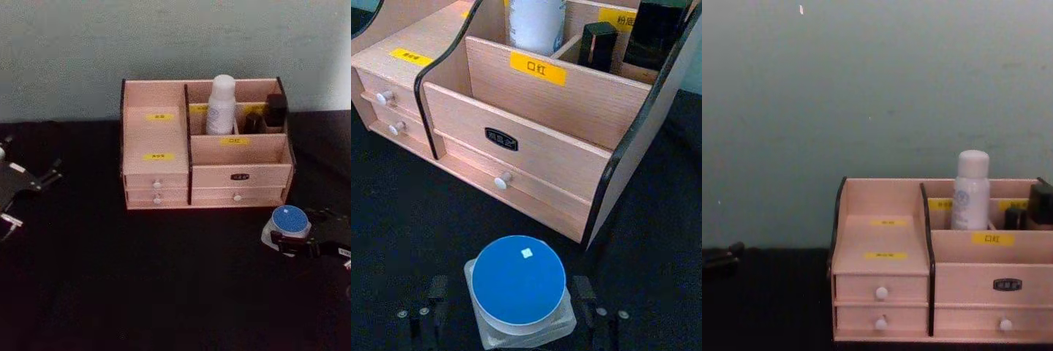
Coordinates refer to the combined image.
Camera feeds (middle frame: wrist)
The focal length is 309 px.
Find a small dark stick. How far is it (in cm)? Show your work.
Pixel: (597, 42)
Edges: (581, 42), (613, 48)
Size in the image = √((613 - 581)² + (48 - 42)²) = 33 px
Actual size ≈ 2.4 cm
Distance from the camera = focal length · actual size / size in the image = 309 · 2.4 / 33 = 22.5 cm
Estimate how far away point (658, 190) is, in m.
0.273
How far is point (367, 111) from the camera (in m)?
0.342
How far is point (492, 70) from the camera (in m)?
0.268
